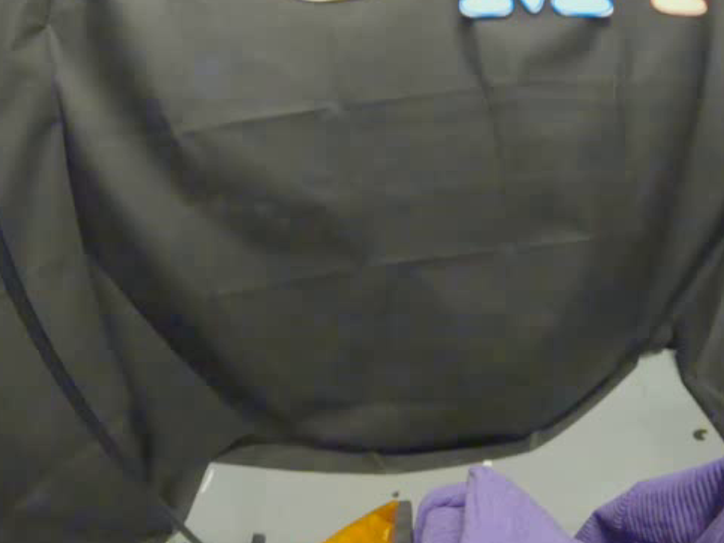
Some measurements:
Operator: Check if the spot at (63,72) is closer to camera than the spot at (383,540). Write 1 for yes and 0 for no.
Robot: 0
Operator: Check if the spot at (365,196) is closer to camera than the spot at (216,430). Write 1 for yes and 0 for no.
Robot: 1
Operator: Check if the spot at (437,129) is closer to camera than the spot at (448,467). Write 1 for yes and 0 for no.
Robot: 1
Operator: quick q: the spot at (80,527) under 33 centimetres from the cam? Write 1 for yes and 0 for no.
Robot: 0
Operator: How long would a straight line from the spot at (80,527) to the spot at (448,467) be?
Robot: 88.5 centimetres or so.
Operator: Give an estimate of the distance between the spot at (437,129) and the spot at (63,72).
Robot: Around 82.4 centimetres.
